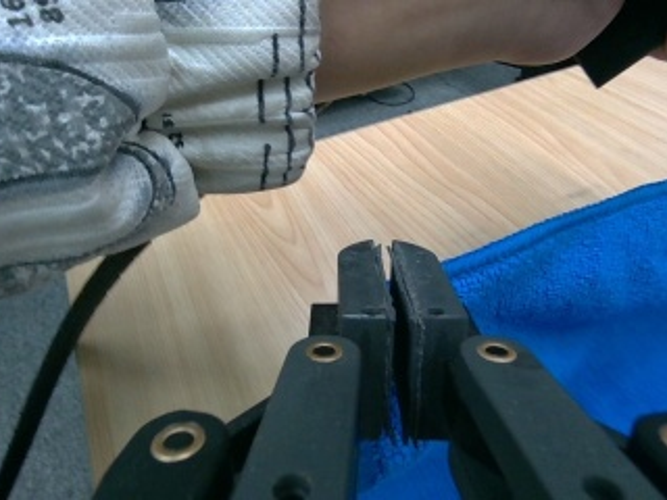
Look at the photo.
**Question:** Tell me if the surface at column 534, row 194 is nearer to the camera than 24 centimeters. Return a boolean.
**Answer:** false

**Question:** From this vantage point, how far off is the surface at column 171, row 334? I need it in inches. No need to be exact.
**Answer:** roughly 9 inches

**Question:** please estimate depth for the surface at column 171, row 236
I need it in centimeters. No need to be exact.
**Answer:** roughly 29 centimeters

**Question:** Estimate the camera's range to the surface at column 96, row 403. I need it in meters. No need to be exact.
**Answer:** roughly 0.21 meters

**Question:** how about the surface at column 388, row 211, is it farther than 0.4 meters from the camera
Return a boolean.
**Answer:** false

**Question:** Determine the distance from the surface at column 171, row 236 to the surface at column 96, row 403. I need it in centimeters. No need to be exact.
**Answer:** roughly 11 centimeters

